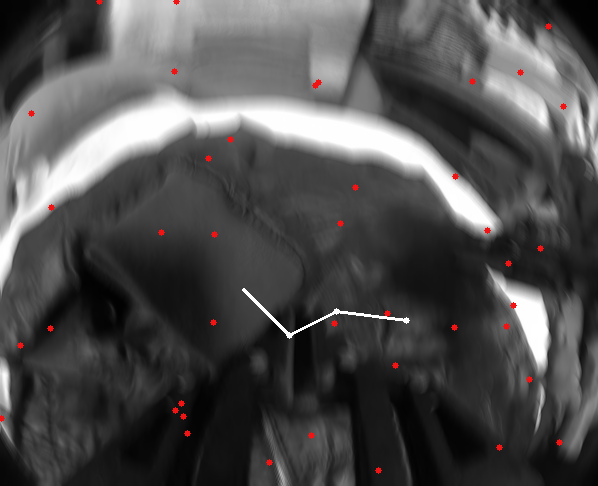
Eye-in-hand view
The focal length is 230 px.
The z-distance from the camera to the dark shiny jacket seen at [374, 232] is 19.4 cm.
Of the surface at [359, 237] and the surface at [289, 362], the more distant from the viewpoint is the surface at [359, 237].
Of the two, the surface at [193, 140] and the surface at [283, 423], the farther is the surface at [193, 140].
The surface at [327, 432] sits 9.9 cm from the camera.
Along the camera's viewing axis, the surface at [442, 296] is 16.8 cm out.
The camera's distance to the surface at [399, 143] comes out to 47.7 cm.
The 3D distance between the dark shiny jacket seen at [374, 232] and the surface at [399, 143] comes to 42.2 cm.
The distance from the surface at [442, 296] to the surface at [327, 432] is 14.3 cm.
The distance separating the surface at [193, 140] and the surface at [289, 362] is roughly 30.6 cm.
